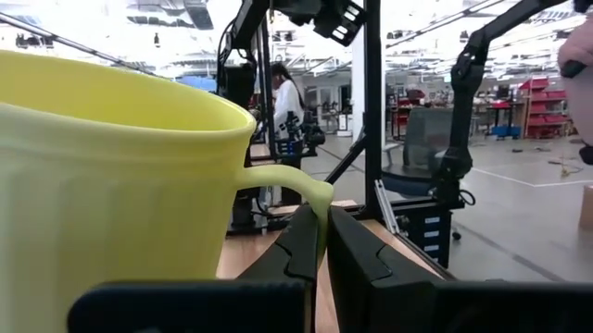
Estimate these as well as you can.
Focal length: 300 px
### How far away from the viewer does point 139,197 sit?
That's 70 mm.

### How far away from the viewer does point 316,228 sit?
That's 85 mm.

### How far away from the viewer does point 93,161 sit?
That's 64 mm.

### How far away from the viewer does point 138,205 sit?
That's 71 mm.

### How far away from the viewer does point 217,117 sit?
That's 121 mm.

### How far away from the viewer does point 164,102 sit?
That's 128 mm.

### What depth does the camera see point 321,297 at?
Maybe 516 mm.

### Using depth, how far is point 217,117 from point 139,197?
Best guess: 57 mm.

